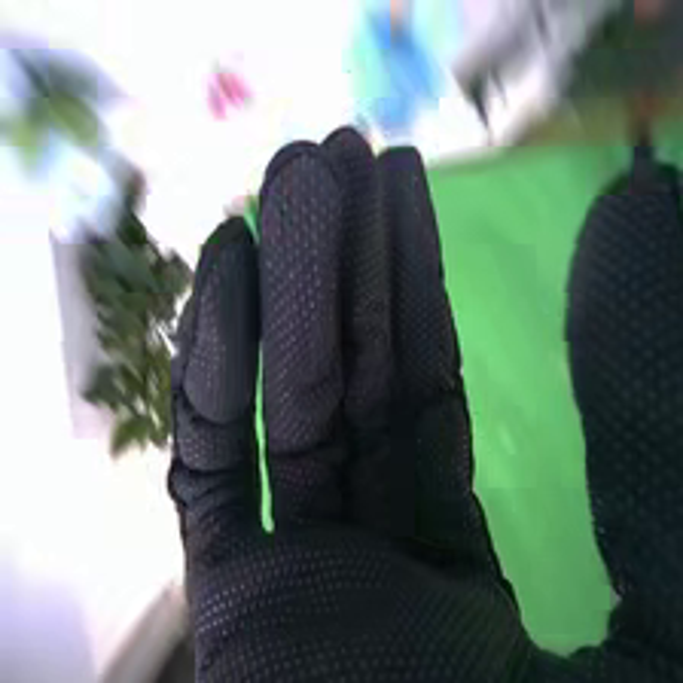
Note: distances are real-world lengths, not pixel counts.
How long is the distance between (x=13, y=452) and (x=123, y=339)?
0.789 m

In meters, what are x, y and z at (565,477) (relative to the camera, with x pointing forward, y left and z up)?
(1.206, -0.779, -0.274)

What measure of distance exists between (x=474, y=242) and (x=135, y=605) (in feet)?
10.088

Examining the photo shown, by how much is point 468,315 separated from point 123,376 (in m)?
2.560

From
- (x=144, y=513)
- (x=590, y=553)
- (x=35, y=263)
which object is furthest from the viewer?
(x=144, y=513)

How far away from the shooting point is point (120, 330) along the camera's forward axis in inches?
100.07

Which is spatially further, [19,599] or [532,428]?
[19,599]

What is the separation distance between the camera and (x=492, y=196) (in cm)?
119.7

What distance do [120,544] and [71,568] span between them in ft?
1.118

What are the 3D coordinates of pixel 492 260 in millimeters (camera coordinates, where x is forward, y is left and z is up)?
(1208, -519, 155)

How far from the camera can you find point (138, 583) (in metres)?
2.876

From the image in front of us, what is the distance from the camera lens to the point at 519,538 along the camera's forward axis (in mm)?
1244

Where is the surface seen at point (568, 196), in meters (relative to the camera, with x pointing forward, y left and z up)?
(1.148, -0.752, 0.269)

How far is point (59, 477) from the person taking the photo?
7.811 feet

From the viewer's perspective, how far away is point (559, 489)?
3.977ft

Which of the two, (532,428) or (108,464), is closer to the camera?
(532,428)

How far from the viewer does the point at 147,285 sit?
255.1 cm

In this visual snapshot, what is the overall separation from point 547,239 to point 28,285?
3030 mm

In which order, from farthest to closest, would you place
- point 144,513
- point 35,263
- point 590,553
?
point 144,513 > point 35,263 > point 590,553

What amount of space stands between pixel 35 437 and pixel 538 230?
10.168 feet

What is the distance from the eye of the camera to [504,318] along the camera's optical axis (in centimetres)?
121.1

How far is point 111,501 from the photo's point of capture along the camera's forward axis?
2.673 metres

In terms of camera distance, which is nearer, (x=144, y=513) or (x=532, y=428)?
(x=532, y=428)
